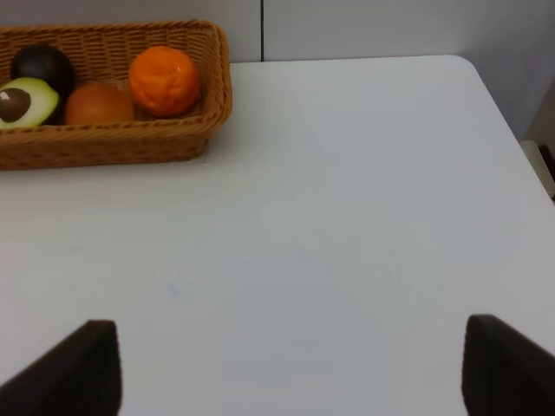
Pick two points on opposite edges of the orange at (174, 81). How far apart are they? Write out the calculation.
Actual size ≈ 7.2 cm
Edge pixels: (129, 81), (199, 81)
Size in pixels = 199 − 129 = 70 px
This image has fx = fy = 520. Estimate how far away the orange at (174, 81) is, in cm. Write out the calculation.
Depth = focal length × actual size / size in pixels = 520 × 7.2 / 70 = 53.5 cm
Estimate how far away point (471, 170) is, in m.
0.55
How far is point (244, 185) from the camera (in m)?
0.52
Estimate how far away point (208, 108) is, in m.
0.55
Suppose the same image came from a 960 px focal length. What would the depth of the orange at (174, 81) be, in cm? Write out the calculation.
Depth = focal length × actual size / size in pixels = 960 × 7.2 / 70 = 98.7 cm
